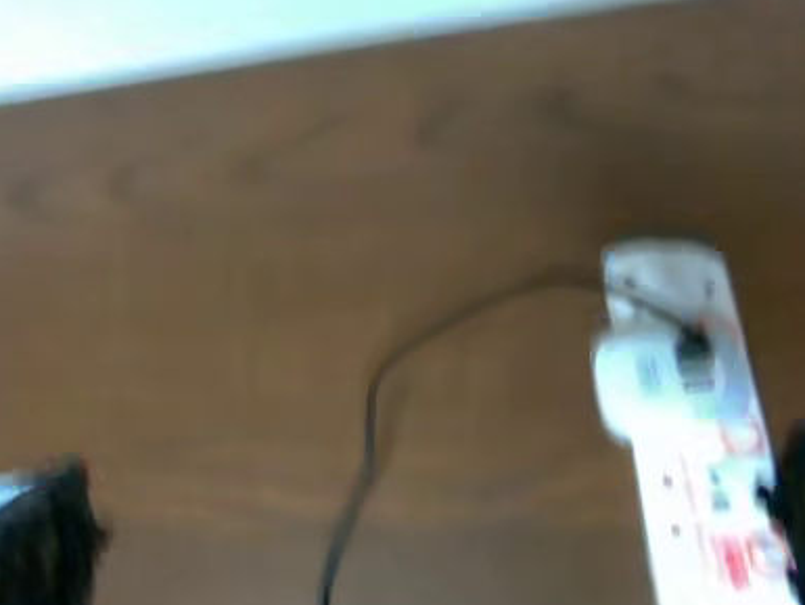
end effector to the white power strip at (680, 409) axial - 18.4 cm
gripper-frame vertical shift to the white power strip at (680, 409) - Down by 12.2 cm
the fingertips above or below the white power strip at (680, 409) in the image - Below
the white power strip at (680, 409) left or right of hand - Right
